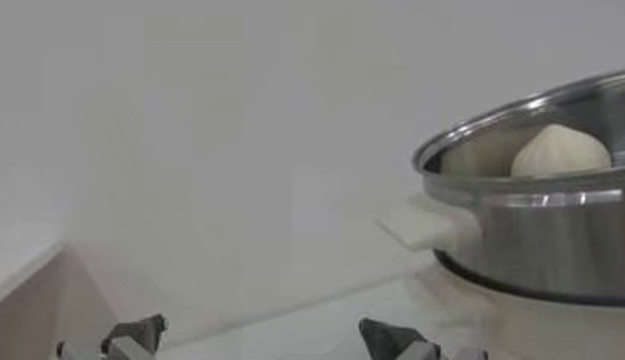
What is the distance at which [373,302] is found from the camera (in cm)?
67.9

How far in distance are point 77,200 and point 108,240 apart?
0.072 m

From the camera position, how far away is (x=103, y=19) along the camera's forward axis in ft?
2.128

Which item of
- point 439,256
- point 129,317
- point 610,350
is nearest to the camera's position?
point 610,350

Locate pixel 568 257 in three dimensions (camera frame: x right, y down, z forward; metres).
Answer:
(0.135, 0.042, 0.287)

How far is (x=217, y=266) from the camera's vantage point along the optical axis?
715 millimetres

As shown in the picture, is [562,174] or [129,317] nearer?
[562,174]

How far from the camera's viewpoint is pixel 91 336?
2.366 ft

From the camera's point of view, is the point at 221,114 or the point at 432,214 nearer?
the point at 432,214

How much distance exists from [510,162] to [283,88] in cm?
30.7

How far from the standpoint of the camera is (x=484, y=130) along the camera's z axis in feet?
1.606

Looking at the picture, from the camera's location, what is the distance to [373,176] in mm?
705

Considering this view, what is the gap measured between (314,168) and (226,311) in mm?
245

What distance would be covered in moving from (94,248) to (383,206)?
417 mm

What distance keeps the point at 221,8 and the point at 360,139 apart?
25.0 cm

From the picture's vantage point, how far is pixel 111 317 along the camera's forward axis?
71.8 cm

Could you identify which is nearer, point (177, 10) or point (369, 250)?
point (177, 10)

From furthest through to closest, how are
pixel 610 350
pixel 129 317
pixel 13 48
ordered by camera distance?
pixel 129 317
pixel 13 48
pixel 610 350

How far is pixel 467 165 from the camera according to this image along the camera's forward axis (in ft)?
1.560

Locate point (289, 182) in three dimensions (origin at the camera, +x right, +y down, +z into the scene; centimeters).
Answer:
(-3.4, 0.4, 70.0)

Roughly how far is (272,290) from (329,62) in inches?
12.80

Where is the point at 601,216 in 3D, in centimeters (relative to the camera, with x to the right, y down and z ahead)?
(14.1, 1.8, 26.9)

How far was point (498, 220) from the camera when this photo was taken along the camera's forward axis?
0.309 meters
